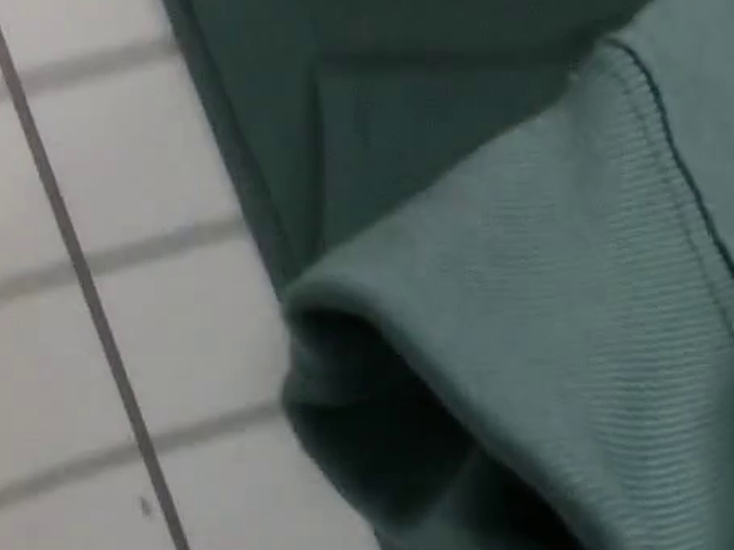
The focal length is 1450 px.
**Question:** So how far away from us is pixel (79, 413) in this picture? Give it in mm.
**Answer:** 295 millimetres

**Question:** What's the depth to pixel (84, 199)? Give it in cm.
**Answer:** 29.9 centimetres

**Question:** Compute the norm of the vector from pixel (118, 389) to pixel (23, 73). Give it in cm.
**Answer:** 6.4 centimetres

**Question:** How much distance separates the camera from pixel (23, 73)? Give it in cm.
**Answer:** 30.1 centimetres

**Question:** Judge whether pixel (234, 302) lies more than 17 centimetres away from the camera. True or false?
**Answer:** True

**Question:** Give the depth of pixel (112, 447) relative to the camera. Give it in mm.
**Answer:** 295 millimetres

